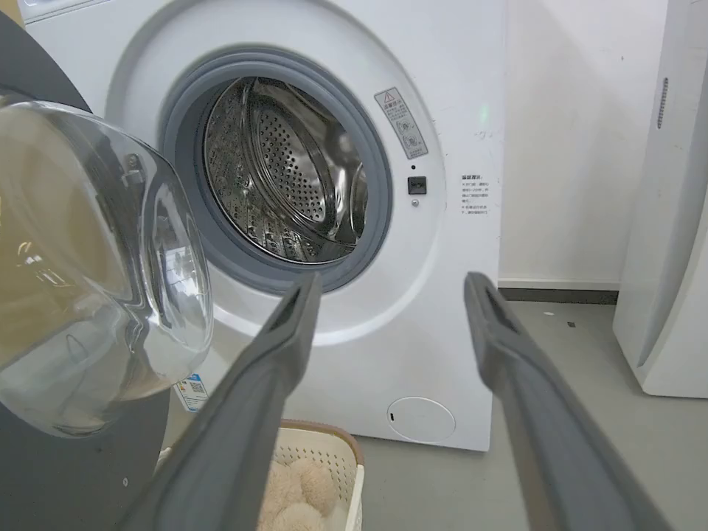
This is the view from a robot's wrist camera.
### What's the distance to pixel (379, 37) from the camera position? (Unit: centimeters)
36.2 cm

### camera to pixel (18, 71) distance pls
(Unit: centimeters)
31.6 cm

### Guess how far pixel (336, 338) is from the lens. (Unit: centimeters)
56.6 cm

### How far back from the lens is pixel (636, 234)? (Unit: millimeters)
662 mm

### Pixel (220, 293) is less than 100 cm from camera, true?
yes

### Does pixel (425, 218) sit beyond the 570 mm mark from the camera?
no

